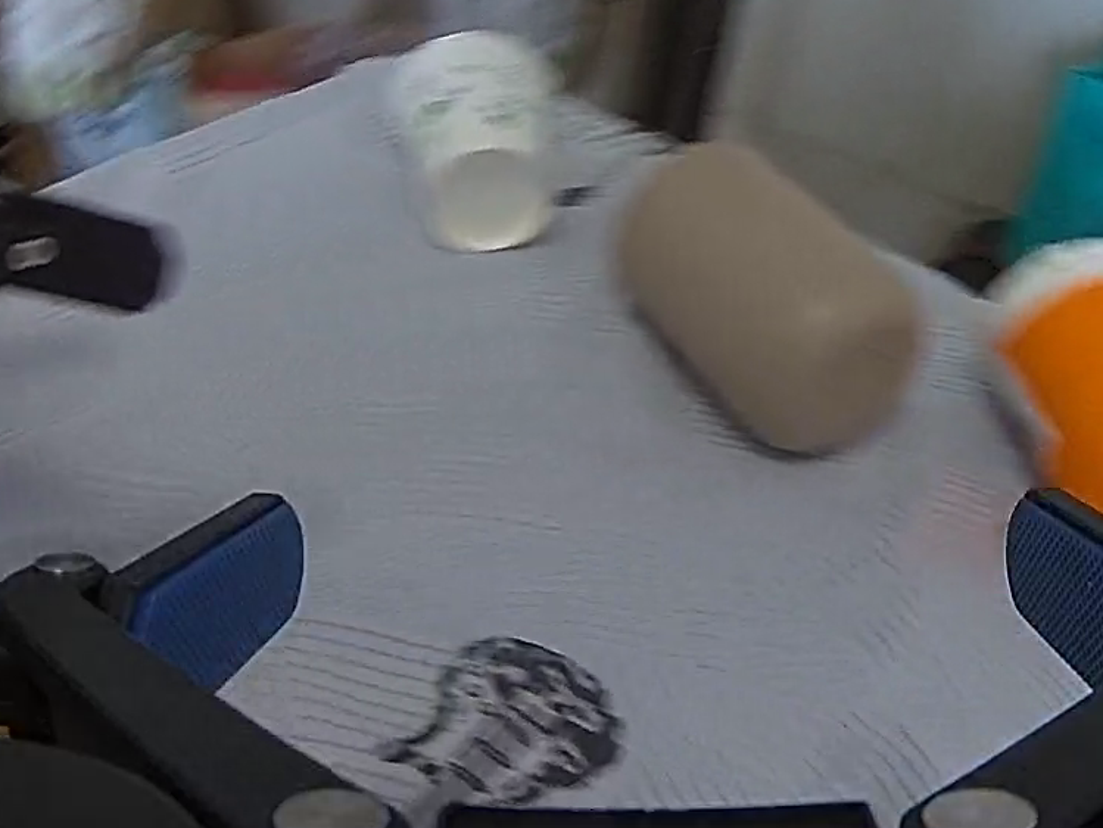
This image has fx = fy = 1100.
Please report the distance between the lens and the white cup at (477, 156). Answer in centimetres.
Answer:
roughly 43.2 centimetres
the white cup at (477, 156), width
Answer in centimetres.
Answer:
roughly 6.6 centimetres
